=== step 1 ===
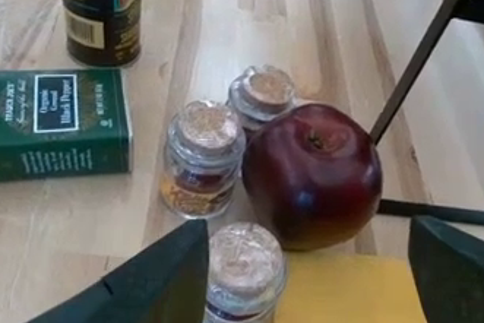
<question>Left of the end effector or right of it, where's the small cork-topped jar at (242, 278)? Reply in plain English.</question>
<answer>Left.</answer>
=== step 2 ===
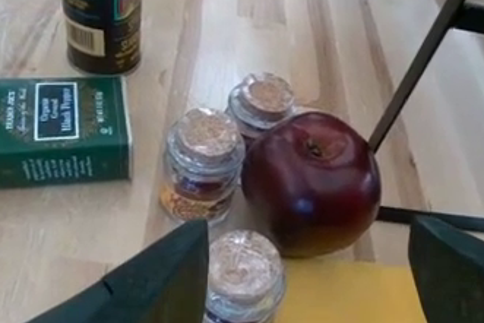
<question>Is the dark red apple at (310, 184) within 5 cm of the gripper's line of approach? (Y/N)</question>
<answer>Y</answer>
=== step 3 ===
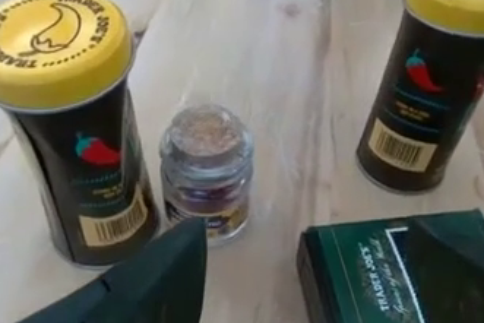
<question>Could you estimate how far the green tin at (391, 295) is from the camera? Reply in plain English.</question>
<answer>17.6 cm from the camera.</answer>
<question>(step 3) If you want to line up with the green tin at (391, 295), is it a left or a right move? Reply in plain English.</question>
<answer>Right, as far as I can tell.</answer>
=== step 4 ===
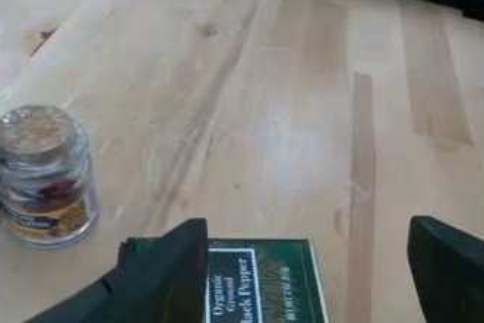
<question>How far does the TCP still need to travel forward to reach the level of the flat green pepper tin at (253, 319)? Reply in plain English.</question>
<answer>Around 5.0 cm to go.</answer>
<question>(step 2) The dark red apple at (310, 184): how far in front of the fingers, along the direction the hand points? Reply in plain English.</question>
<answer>The dark red apple at (310, 184): 9.9 cm.</answer>
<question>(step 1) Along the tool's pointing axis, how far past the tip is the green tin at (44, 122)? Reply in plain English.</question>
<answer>The green tin at (44, 122) is 13.5 cm ahead.</answer>
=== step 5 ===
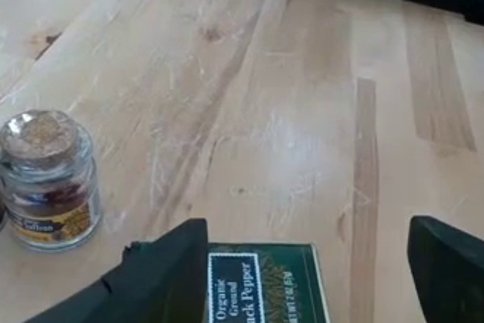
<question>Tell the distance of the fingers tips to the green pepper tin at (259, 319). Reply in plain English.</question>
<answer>Around 8.2 cm to the green pepper tin at (259, 319).</answer>
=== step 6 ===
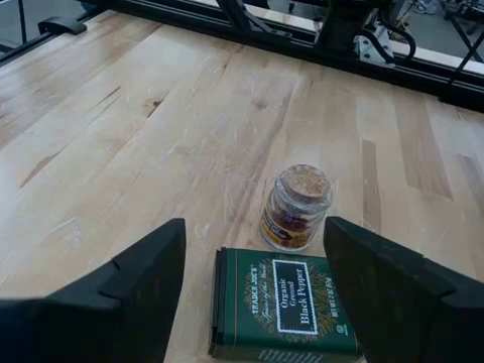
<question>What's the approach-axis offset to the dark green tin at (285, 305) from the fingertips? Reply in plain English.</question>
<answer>The dark green tin at (285, 305): 4.6 cm.</answer>
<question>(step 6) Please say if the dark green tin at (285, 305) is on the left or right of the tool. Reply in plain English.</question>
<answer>I'd say right.</answer>
